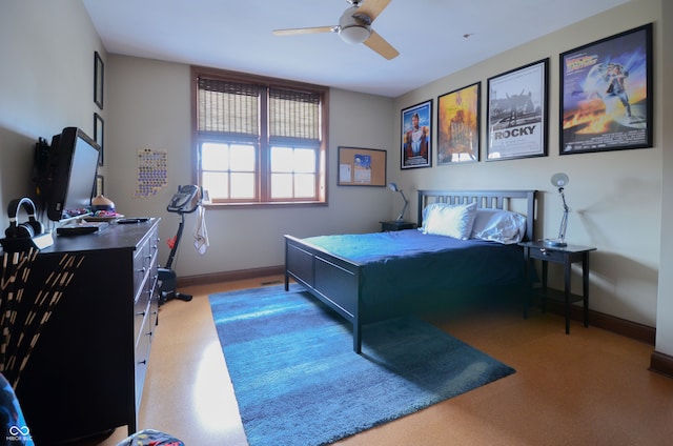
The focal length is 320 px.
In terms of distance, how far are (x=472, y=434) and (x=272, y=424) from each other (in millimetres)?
984

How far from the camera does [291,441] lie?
1.50m

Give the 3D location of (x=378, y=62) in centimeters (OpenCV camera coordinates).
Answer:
(49, -189, 376)

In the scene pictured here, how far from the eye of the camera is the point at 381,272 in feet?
7.74

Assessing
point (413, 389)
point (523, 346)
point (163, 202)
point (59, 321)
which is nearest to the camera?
point (59, 321)

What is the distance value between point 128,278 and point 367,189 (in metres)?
4.09

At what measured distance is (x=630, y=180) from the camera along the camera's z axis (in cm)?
259

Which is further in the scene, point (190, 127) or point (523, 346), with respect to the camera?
point (190, 127)

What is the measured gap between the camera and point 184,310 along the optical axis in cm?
315

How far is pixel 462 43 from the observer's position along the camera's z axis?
3.30m

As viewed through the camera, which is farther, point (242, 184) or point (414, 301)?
point (242, 184)

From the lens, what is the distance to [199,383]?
6.48 ft

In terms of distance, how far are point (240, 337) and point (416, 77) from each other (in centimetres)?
381

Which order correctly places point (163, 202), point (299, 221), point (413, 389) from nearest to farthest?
point (413, 389) → point (163, 202) → point (299, 221)

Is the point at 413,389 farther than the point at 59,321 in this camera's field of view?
Yes

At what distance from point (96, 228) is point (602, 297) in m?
3.86

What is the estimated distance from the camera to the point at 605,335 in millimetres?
2646

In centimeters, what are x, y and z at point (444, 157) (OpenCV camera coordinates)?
(144, -88, 427)

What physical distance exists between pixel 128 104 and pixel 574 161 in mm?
4674

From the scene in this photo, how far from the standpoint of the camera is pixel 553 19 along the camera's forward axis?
2.84 meters

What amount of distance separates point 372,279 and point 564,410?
4.20 ft

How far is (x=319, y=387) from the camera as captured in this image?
6.31 ft

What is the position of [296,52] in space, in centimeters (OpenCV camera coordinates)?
(-44, -186, 348)
